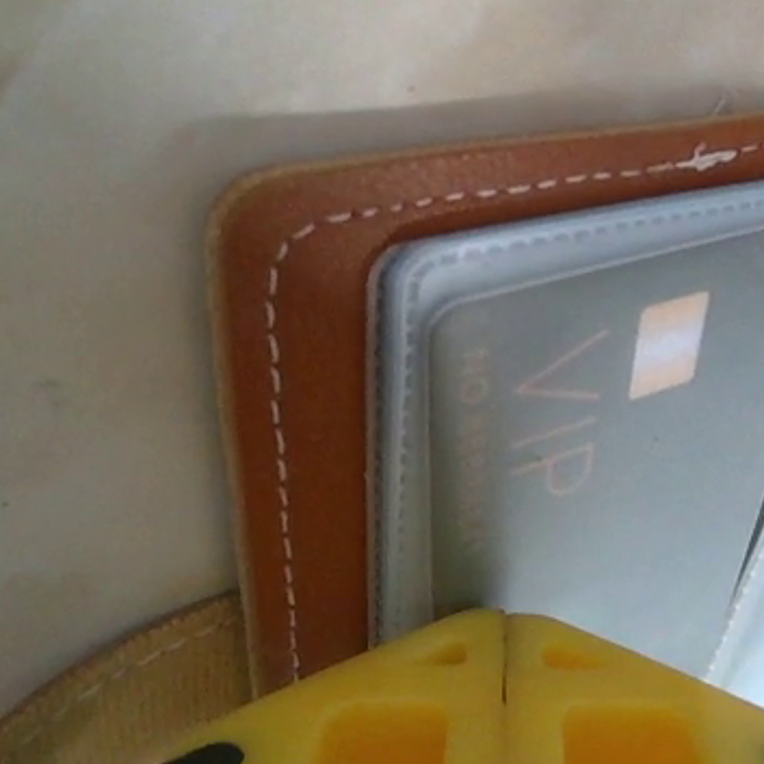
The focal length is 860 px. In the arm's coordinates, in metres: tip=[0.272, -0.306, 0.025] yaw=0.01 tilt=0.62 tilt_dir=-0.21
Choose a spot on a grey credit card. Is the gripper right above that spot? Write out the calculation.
Grey credit card: pixel (622, 446)
Where the gripper would land: (457, 595)
Error right in the image ≈ 0.016 m
Error up in the image ≈ 0.022 m
Image right, in the arm's axes = (cos(yaw), sin(yaw)) = (cos(0.01), sin(0.01)) = (1.000, 0.010)
Image up, in the arm's axes = (-sin(yaw), cos(yaw)) = (-0.010, 1.000)
Move = error right * image right + error up * image up = 0.016 * (1.000, 0.010) + 0.022 * (-0.010, 1.000) = (0.016, 0.022) m
Goal = tip + move = (0.272, -0.306) + (0.016, 0.022) = (0.288, -0.284) m
Length of the move = sqrt(0.016^2 + 0.022^2) = 0.027 m
Lined up (within 0.02 m)? 0.027 >= 0.02, so no
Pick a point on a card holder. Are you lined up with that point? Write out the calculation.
Card holder: pixel (308, 403)
Where the gripper would land: (457, 595)
Error right in the image ≈ -0.016 m
Error up in the image ≈ 0.038 m
Image right, in the arm's axes = (cos(yaw), sin(yaw)) = (cos(0.01), sin(0.01)) = (1.000, 0.010)
Image up, in the arm's axes = (-sin(yaw), cos(yaw)) = (-0.010, 1.000)
Move = error right * image right + error up * image up = -0.016 * (1.000, 0.010) + 0.038 * (-0.010, 1.000) = (-0.016, 0.038) m
Goal = tip + move = (0.272, -0.306) + (-0.016, 0.038) = (0.256, -0.268) m
Length of the move = sqrt((-0.016)^2 + 0.038^2) = 0.041 m
Lined up (within 0.02 m)? 0.041 >= 0.02, so no
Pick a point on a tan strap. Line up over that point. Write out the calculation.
Tan strap: pixel (59, 739)
Where the gripper would land: (457, 595)
Error right in the image ≈ -0.042 m
Error up in the image ≈ 0.009 m (measured parallel to the ground, though from here the point appears below the landing spot)
Image right, in the arm's axes = (cos(yaw), sin(yaw)) = (cos(0.01), sin(0.01)) = (1.000, 0.010)
Image up, in the arm's axes = (-sin(yaw), cos(yaw)) = (-0.010, 1.000)
Move = error right * image right + error up * image up = -0.042 * (1.000, 0.010) + 0.009 * (-0.010, 1.000) = (-0.042, 0.009) m
Goal = tip + move = (0.272, -0.306) + (-0.042, 0.009) = (0.230, -0.297) m
Length of the move = sqrt((-0.042)^2 + 0.009^2) = 0.043 m
Already lined up (within 0.02 m)? 0.043 >= 0.02, so no
